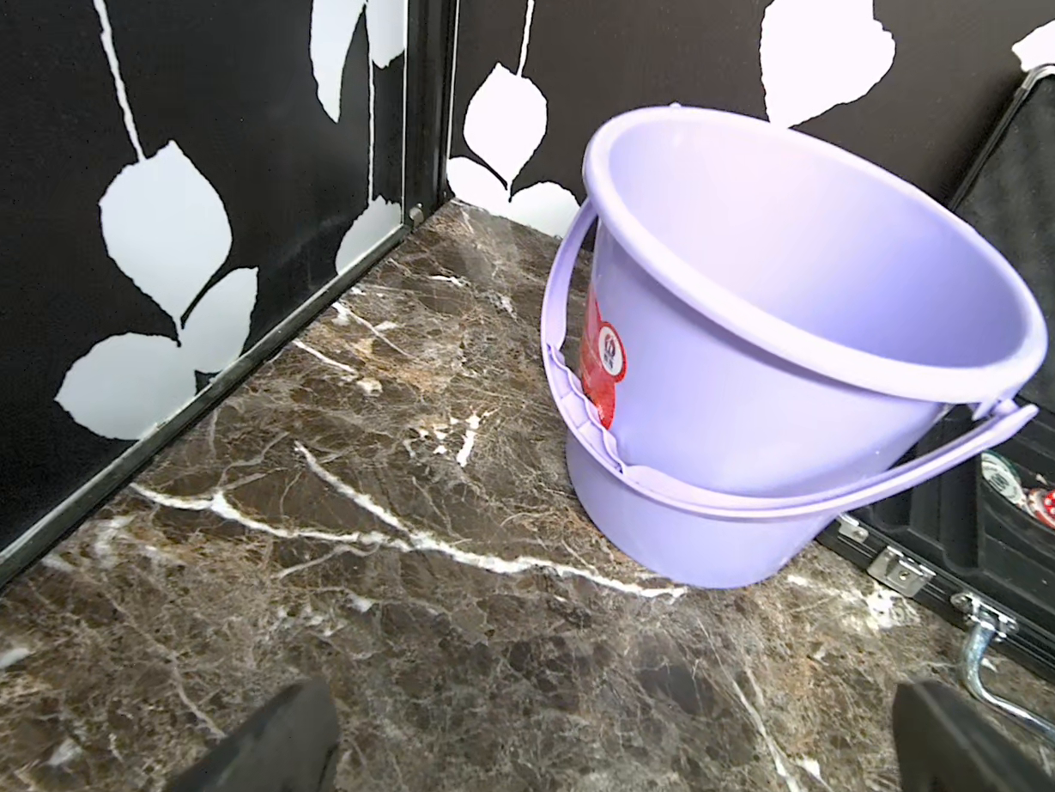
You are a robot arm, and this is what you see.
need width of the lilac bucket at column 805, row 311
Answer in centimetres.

Around 22 centimetres, I'd say.

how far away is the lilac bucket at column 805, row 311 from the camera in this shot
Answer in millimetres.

I'd estimate 356 millimetres.

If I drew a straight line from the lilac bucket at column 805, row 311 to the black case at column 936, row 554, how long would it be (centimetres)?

Close to 15 centimetres.

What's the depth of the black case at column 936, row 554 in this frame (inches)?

The depth is 13 inches.

